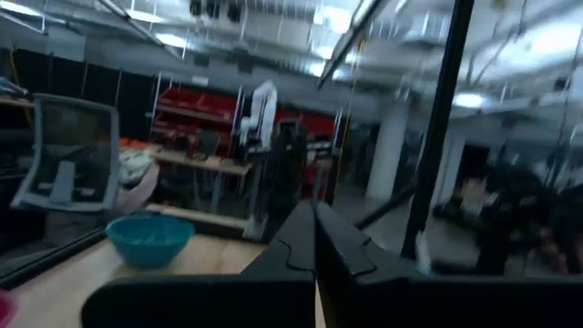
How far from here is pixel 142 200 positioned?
2177 millimetres

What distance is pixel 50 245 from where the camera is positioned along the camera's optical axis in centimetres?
249.3

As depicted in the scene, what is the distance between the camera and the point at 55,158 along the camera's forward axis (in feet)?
6.253

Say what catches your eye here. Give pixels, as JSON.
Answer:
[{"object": "blue bowl", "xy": [149, 239]}]

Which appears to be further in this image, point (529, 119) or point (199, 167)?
point (529, 119)

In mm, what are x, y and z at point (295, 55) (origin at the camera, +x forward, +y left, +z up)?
(4738, -26, 1797)

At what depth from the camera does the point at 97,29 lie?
441.9 centimetres

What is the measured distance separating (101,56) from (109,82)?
529 mm

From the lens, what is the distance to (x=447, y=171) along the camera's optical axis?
4.711 metres

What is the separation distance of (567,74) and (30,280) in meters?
4.987

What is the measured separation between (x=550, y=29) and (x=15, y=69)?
668.7 centimetres

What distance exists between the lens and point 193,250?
2.220 ft

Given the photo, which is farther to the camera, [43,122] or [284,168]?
[43,122]

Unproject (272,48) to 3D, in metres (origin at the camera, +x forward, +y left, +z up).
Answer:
(4.678, 0.336, 1.876)

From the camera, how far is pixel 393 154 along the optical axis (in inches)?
196.41

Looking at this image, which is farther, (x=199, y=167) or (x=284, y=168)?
(x=199, y=167)

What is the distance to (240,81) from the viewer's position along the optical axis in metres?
4.737

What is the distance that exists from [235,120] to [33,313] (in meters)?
4.067
